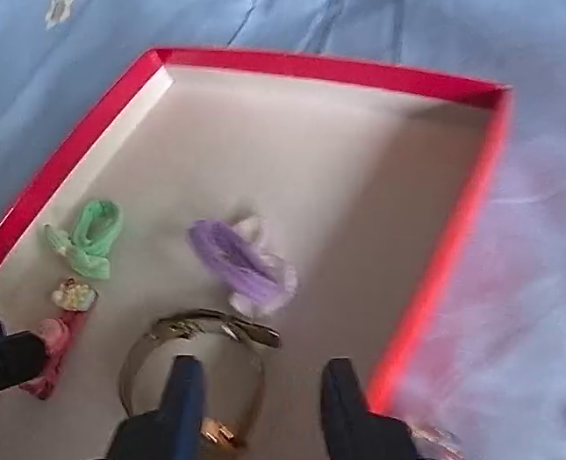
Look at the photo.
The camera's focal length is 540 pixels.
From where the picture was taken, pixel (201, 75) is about 298 mm away.
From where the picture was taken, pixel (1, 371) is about 169 mm away.
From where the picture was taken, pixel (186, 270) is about 234 mm away.
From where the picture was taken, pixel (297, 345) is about 192 mm away.
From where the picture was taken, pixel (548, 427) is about 146 mm away.
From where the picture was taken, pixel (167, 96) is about 313 mm away.
